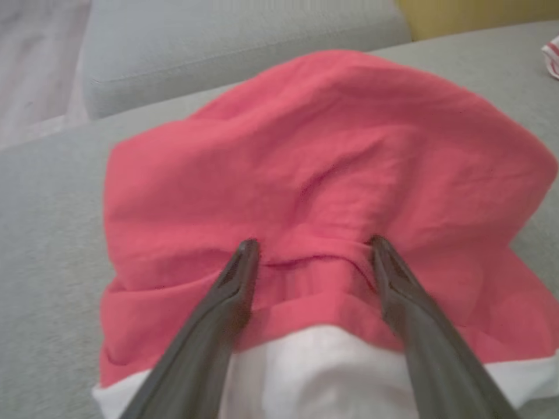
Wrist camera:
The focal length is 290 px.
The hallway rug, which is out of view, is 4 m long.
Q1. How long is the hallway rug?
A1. 4 m

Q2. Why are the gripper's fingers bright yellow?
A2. They aren't; they're dark grey or black.

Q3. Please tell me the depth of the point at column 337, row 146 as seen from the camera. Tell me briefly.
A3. Maybe 95 millimeters.

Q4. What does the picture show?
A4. Two dark gripper fingers are positioned over a crumpled red and white piece of fabric on a grey surface.

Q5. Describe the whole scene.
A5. A folded, wrinkled red cloth with a white section lies on a grey surface, with two dark gripper fingers over its near side. Behind it are a grey cushion-like block and a yellow area at the top right. A bit of red and white striped material shows at the right edge.

